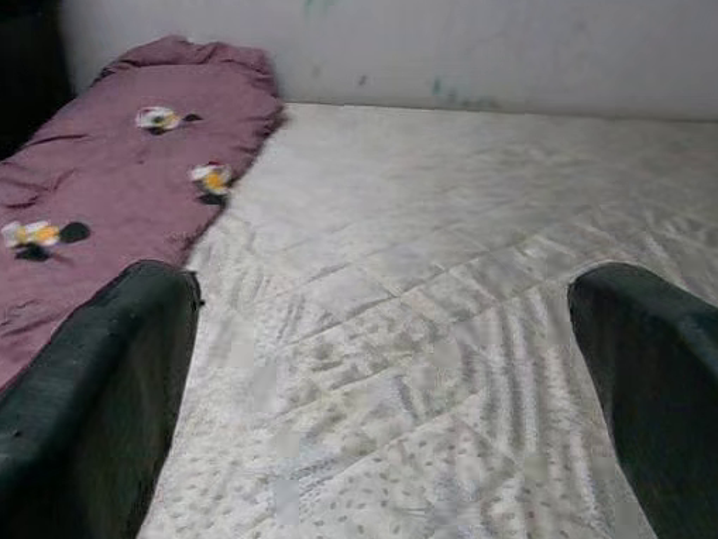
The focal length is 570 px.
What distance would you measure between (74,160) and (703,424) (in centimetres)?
119.8

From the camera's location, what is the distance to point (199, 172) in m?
1.021

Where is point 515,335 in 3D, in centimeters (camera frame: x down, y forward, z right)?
(8.2, 73.5, 19.7)

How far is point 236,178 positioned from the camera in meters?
1.088

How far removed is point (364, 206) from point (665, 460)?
937mm

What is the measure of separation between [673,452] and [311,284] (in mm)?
750

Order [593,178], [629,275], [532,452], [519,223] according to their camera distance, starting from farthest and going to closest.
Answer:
[593,178] → [519,223] → [532,452] → [629,275]

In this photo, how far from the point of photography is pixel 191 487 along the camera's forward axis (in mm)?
552

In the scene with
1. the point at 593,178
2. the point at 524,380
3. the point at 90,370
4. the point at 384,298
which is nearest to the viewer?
the point at 90,370

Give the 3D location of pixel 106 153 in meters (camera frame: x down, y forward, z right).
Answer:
(-0.230, 1.119, -0.498)

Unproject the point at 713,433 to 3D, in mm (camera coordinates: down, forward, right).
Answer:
(19, 70, 42)

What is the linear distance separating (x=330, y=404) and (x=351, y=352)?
8.6cm

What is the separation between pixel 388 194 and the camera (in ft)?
3.438

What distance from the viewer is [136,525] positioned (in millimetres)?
78

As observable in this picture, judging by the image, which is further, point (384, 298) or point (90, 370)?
point (384, 298)

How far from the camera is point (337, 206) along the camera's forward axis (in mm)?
1010

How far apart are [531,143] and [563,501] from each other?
0.889m

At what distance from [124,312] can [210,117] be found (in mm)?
1260

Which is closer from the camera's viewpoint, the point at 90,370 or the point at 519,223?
the point at 90,370

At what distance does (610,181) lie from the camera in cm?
110.3

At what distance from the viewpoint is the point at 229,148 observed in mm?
1136

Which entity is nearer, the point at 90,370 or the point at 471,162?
the point at 90,370

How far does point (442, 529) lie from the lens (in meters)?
0.520
